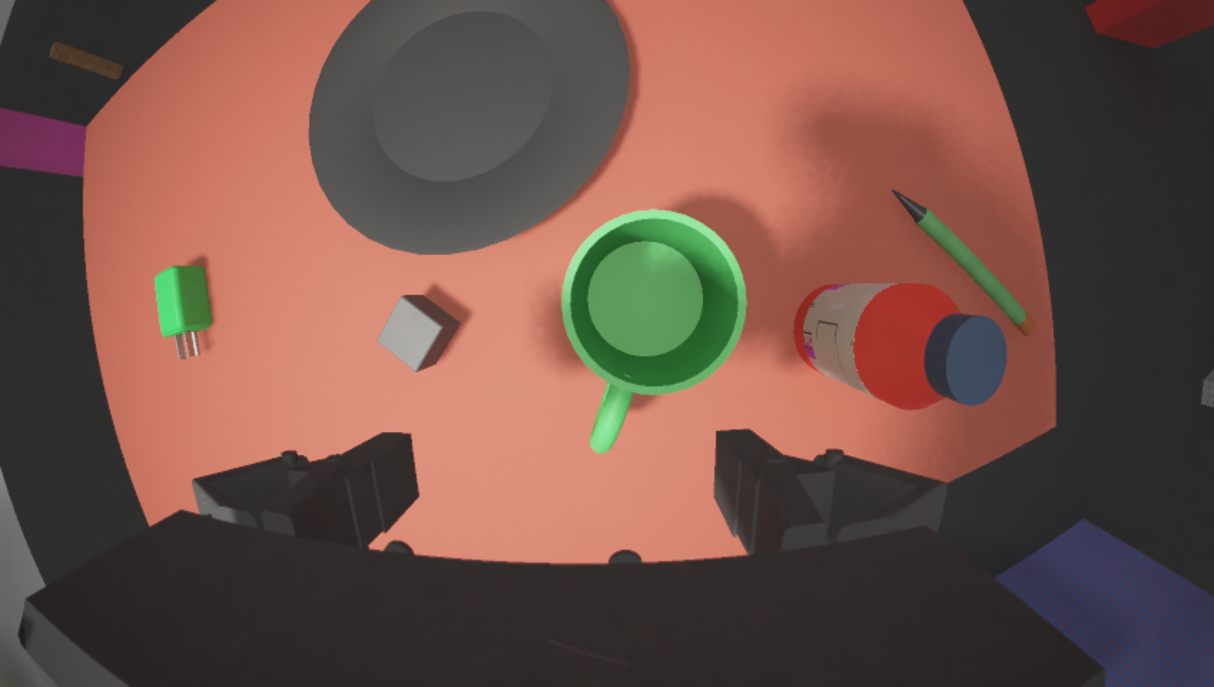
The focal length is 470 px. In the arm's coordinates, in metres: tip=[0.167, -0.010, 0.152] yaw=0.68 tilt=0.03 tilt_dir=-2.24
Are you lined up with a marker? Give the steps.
Marker: at (968, 264)
Spot straight below the gripper: (589, 387)
Offset right in the image ≈ 0.227 m
Offset up in the image ≈ 0.068 m
Image right, in the arm's axes = (cos(yaw), sin(yaw)) = (cos(0.68), sin(0.68)) = (0.778, 0.629)
Image up, in the arm's axes = (-sin(yaw), cos(yaw)) = (-0.629, 0.778)
Move = offset right × image right + offset up × image up = 0.227 × (0.778, 0.629) + 0.068 × (-0.629, 0.778) = (0.134, 0.196) m
New position = tip + move = (0.167, -0.010) + (0.134, 0.196) = (0.301, 0.186) m
Distance to move = √(0.134² + 0.196²) = 0.237 m
Lined up (within 0.02 m)? 0.237 ≥ 0.02, so no
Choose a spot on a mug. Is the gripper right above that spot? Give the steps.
Mug: at (650, 309)
Spot straight below the gripper: (589, 387)
Offset right in the image ≈ 0.033 m
Offset up in the image ≈ 0.040 m
Image right, in the arm's axes = (cos(yaw), sin(yaw)) = (cos(0.68), sin(0.68)) = (0.778, 0.629)
Image up, in the arm's axes = (-sin(yaw), cos(yaw)) = (-0.629, 0.778)
Move = offset right × image right + offset up × image up = 0.033 × (0.778, 0.629) + 0.040 × (-0.629, 0.778) = (0.001, 0.052) m
New position = tip + move = (0.167, -0.010) + (0.001, 0.052) = (0.168, 0.042) m
Distance to move = √(0.001² + 0.052²) = 0.052 m
Lined up (within 0.02 m)? 0.052 ≥ 0.02, so no
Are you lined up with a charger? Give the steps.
Charger: at (183, 305)
Spot straight below the gripper: (589, 387)
Offset right in the image ≈ -0.273 m
Offset up in the image ≈ 0.056 m
Image right, in the arm's axes = (cos(yaw), sin(yaw)) = (cos(0.68), sin(0.68)) = (0.778, 0.629)
Image up, in the arm's axes = (-sin(yaw), cos(yaw)) = (-0.629, 0.778)
Move = offset right × image right + offset up × image up = -0.273 × (0.778, 0.629) + 0.056 × (-0.629, 0.778) = (-0.248, -0.128) m
New position = tip + move = (0.167, -0.010) + (-0.248, -0.128) = (-0.081, -0.138) m
Distance to move = √((-0.248)² + (-0.128)²) = 0.279 m
Lined up (within 0.02 m)? 0.279 ≥ 0.02, so no
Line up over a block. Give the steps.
Block: at (417, 331)
Spot straight below the gripper: (589, 387)
Offset right in the image ≈ -0.083 m
Offset up in the image ≈ 0.034 m
Image right, in the arm's axes = (cos(yaw), sin(yaw)) = (cos(0.68), sin(0.68)) = (0.778, 0.629)
Image up, in the arm's axes = (-sin(yaw), cos(yaw)) = (-0.629, 0.778)
Move = offset right × image right + offset up × image up = -0.083 × (0.778, 0.629) + 0.034 × (-0.629, 0.778) = (-0.086, -0.026) m
New position = tip + move = (0.167, -0.010) + (-0.086, -0.026) = (0.081, -0.036) m
Distance to move = √((-0.086)² + (-0.026)²) = 0.090 m
Already lined up (within 0.02 m)? 0.090 ≥ 0.02, so no
